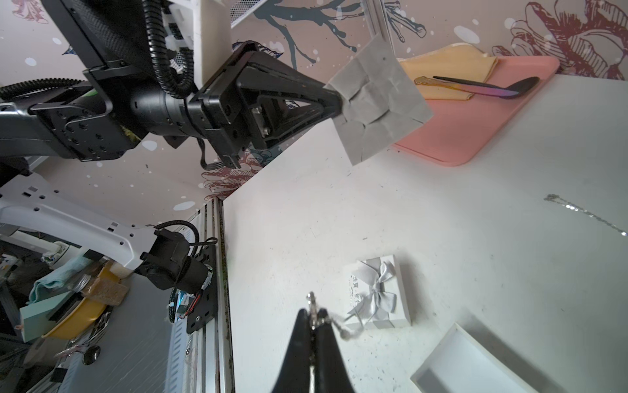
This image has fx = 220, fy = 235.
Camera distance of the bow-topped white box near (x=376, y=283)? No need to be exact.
The depth is 27 centimeters.
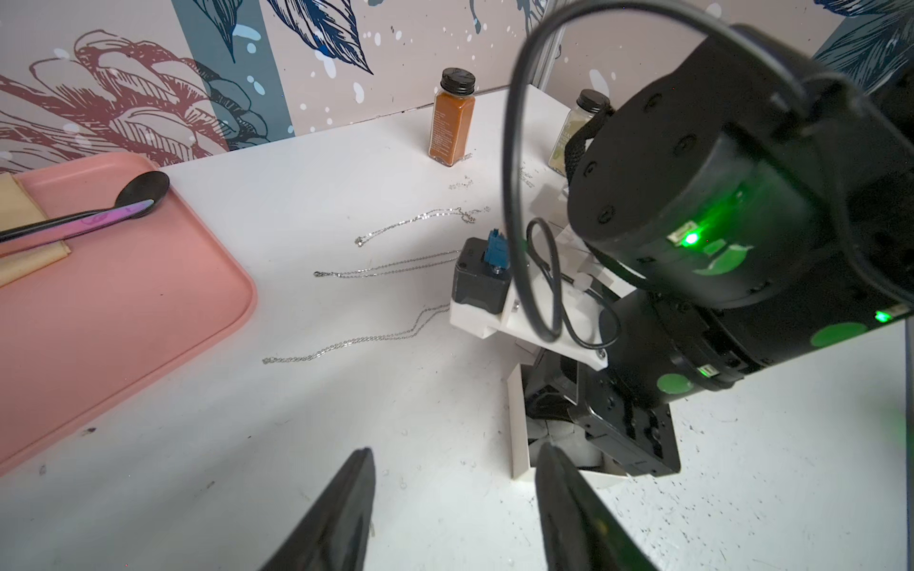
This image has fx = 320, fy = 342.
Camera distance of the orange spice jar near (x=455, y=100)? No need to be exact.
The depth is 40 centimeters.
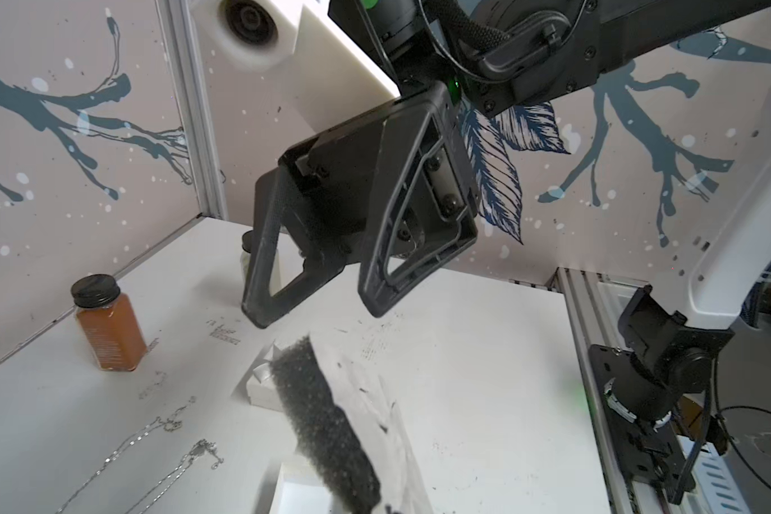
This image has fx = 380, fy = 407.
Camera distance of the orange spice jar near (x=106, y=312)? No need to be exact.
The depth is 41 centimeters.
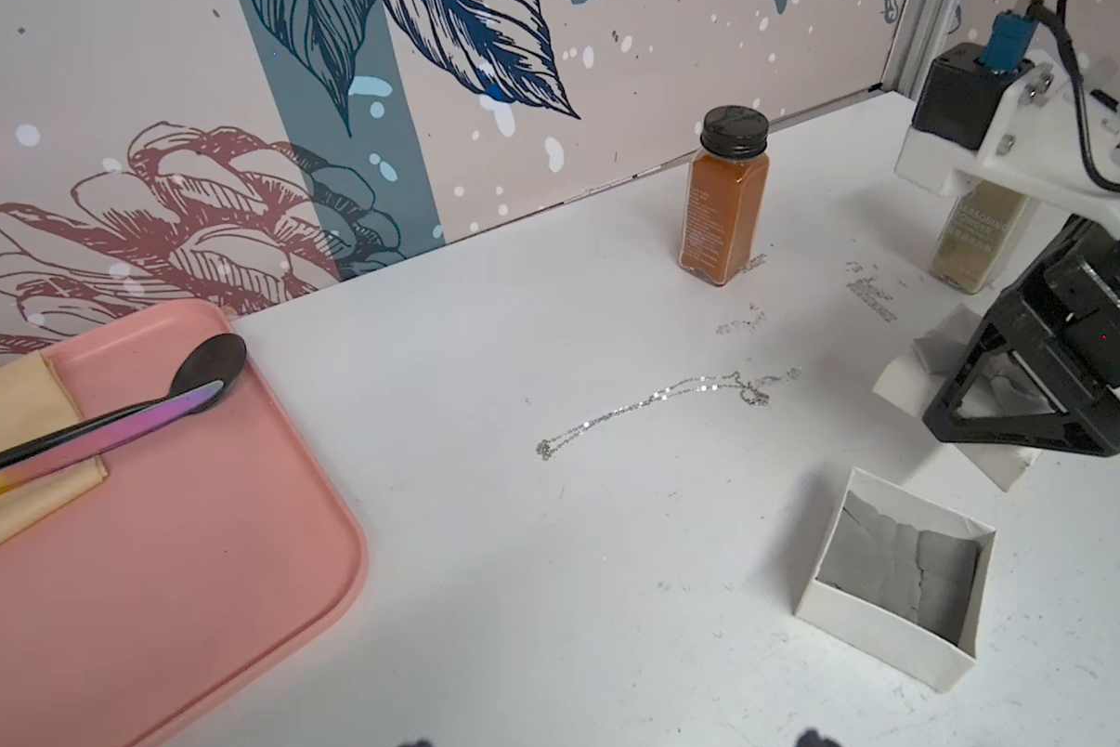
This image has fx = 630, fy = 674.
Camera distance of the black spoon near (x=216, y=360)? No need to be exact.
The depth is 38 centimeters.
